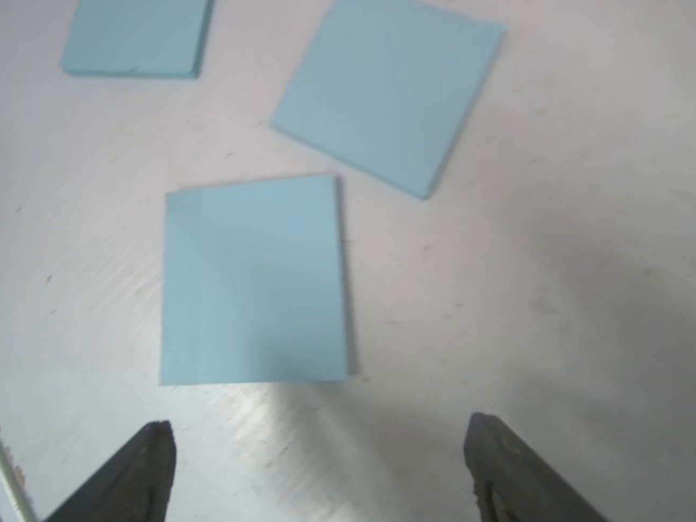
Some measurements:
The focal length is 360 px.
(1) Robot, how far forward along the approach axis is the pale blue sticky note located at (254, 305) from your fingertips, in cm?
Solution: Around 5.7 centimeters forward.
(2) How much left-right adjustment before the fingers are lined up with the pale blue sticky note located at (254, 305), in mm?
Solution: From here, 18 millimeters left.
